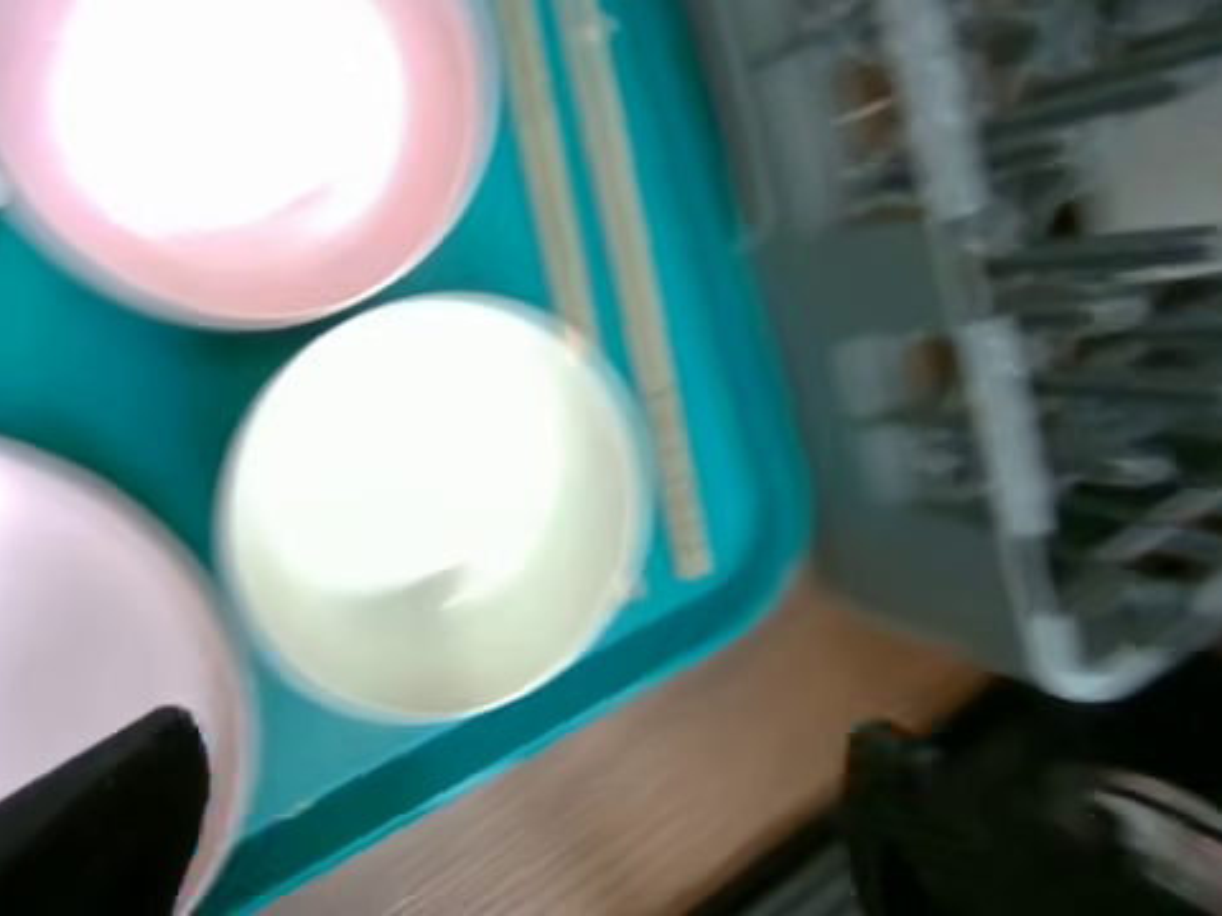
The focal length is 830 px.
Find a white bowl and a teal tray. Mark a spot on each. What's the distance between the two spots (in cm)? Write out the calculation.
White bowl: pixel (436, 494), depth ≈ 25.8 cm
Teal tray: pixel (47, 367), depth ≈ 23.5 cm
Gap across the image ≈ 11.6 cm
Depth gap = 25.8 − 23.5 = 2.3 cm
Distance = √(gap across the image² + depth gap²) = √(11.6² + 2.3²) = 11.8 cm
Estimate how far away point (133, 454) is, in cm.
24.6
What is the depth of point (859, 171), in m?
0.23
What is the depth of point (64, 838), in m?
0.07
